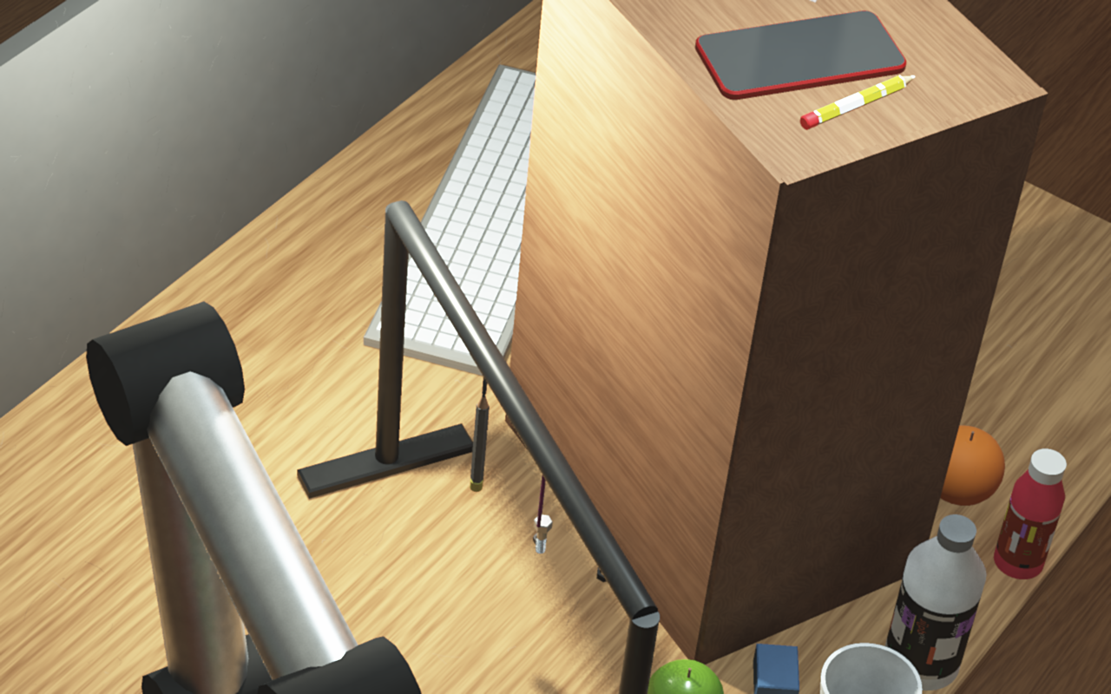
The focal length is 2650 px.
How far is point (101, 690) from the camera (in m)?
2.181
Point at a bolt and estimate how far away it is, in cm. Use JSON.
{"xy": [542, 533], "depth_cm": 204.8}
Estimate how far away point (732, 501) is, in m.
2.100
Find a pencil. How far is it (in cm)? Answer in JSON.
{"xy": [479, 444], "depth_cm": 211.8}
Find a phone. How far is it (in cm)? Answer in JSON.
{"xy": [799, 55], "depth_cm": 195.6}
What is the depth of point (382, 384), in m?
2.298
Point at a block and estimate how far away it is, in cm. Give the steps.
Position in the image: (776, 670)
Edge pixels: (753, 668), (798, 668)
Apparent size = 798 − 753 = 45 px
Real size ≈ 3.7 cm
Depth = focal length × real size / apparent size = 2650 × 3.7 / 45 = 217.9 cm
